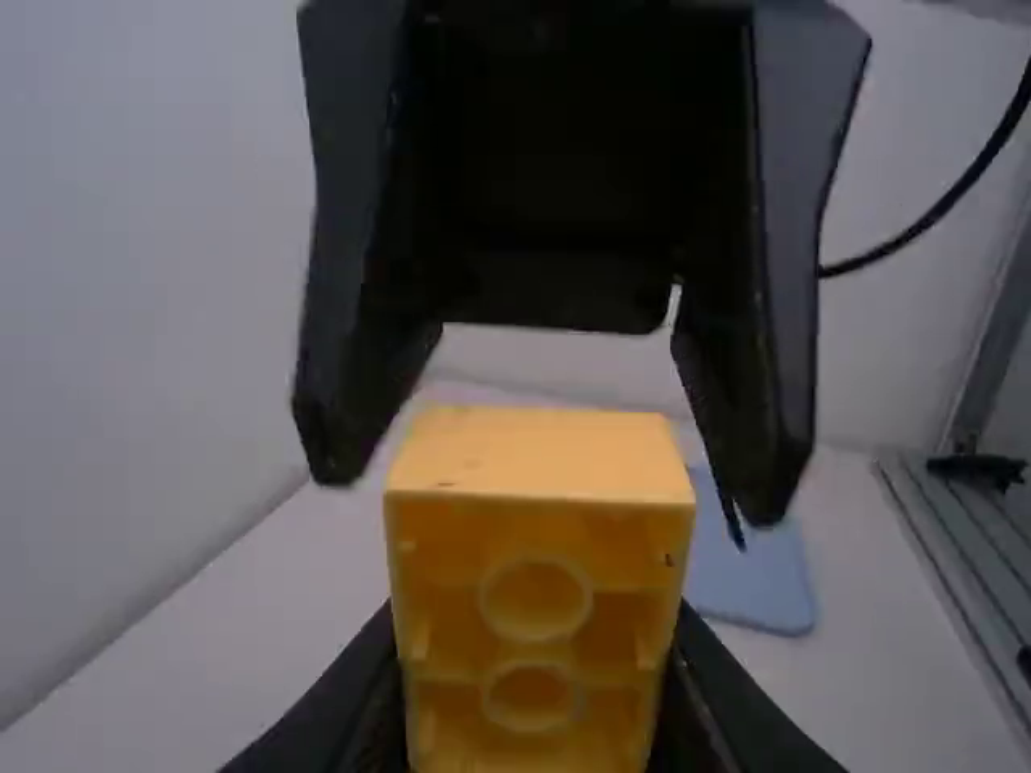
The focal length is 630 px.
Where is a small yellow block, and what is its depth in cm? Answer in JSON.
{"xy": [538, 522], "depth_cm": 6.5}
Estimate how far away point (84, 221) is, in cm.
42.8
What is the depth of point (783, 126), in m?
0.089
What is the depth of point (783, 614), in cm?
57.4
